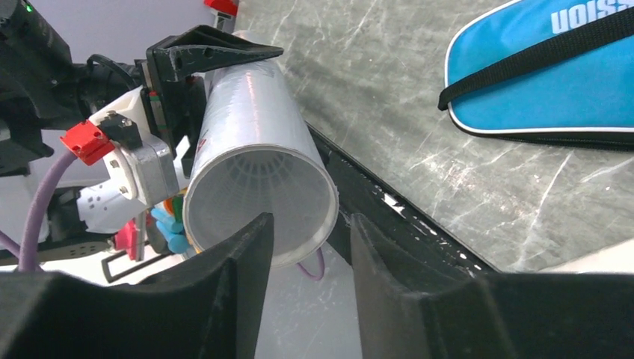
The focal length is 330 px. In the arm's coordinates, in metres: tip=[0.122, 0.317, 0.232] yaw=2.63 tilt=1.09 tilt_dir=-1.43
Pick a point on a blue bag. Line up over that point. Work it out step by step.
Blue bag: at (540, 63)
Going straight down, the gripper lands at: (324, 216)
Gap right in the picture: about 0.030 m
Gap up in the picture: about 0.097 m
Picture right, in the arm's axes = (cos(yaw), sin(yaw)) = (cos(2.63), sin(2.63)) = (-0.872, 0.490)
Picture up, in the arm's axes = (-sin(yaw), cos(yaw)) = (-0.490, -0.872)
Move = gap right * picture right + gap up * picture up = 0.030 * (-0.872, 0.490) + 0.097 * (-0.490, -0.872) = (-0.074, -0.070) m
Target = tip + move = (0.122, 0.317) + (-0.074, -0.070) = (0.048, 0.247) m
Distance to move = sqrt((-0.074)^2 + (-0.070)^2) = 0.102 m
Lined up already (within 0.02 m)? 0.102 >= 0.02, so no
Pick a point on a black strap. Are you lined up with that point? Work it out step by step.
Black strap: at (611, 29)
Going straight down, the gripper lands at: (324, 216)
Gap right in the picture: about 0.070 m
Gap up in the picture: about 0.113 m
Picture right, in the arm's axes = (cos(yaw), sin(yaw)) = (cos(2.63), sin(2.63)) = (-0.872, 0.490)
Picture up, in the arm's axes = (-sin(yaw), cos(yaw)) = (-0.490, -0.872)
Move = gap right * picture right + gap up * picture up = 0.070 * (-0.872, 0.490) + 0.113 * (-0.490, -0.872) = (-0.116, -0.064) m
Target = tip + move = (0.122, 0.317) + (-0.116, -0.064) = (0.006, 0.253) m
Distance to move = sqrt((-0.116)^2 + (-0.064)^2) = 0.132 m
Lined up (within 0.02 m)? 0.132 >= 0.02, so no
